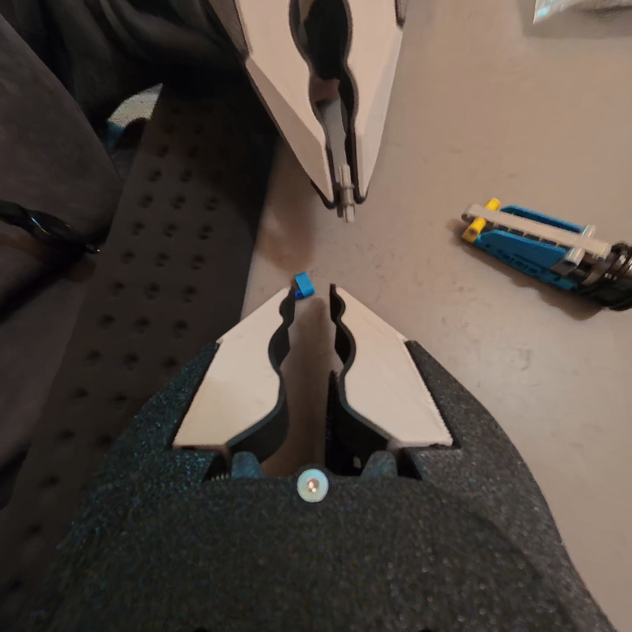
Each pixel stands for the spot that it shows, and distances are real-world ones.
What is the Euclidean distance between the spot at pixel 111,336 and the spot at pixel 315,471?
15 centimeters.

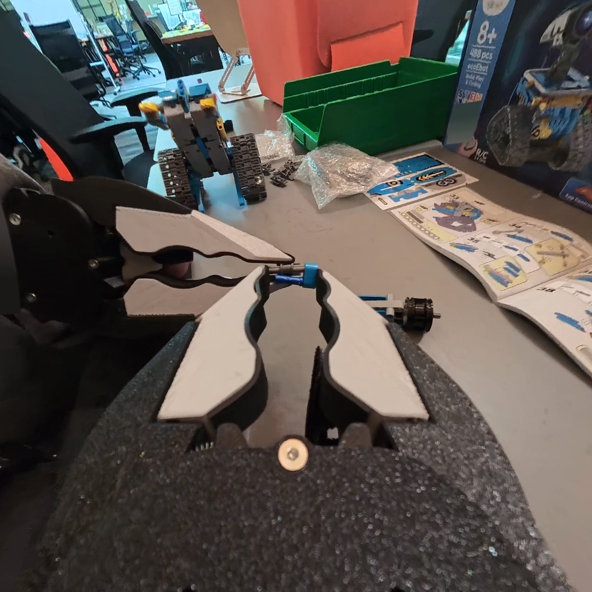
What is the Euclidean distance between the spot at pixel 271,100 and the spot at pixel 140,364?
87 centimeters.

